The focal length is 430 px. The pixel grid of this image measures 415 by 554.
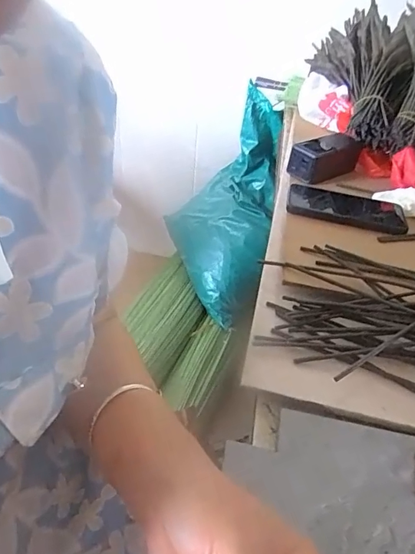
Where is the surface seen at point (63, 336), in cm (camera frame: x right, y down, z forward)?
(-8.8, 3.7, 26.6)

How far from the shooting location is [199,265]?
1231 mm

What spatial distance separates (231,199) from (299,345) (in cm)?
83.1

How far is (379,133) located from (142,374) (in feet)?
1.86

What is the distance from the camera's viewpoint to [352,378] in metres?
0.40

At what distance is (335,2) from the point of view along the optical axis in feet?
3.88

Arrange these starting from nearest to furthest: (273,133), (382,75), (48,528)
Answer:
(48,528), (382,75), (273,133)

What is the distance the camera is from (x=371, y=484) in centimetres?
33.1

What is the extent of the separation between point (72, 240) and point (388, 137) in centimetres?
61.9

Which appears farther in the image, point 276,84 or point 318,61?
point 276,84

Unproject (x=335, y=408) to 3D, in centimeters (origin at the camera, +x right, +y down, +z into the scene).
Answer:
(11.1, 11.5, 37.7)

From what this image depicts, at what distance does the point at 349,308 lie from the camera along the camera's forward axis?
42.9 centimetres

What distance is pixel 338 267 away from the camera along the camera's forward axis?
1.592ft

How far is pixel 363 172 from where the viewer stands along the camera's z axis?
724 mm

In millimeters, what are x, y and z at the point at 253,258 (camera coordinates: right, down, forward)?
(123, -48, 1160)

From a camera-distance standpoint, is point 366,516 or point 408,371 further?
point 408,371

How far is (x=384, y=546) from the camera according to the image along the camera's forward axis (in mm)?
299

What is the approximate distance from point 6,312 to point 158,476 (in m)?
0.13

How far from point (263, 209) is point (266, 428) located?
2.810 ft

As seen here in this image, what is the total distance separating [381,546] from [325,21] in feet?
4.28

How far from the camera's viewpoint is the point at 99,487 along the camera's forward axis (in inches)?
14.48

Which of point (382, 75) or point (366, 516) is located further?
point (382, 75)

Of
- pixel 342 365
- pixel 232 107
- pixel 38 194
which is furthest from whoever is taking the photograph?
pixel 232 107
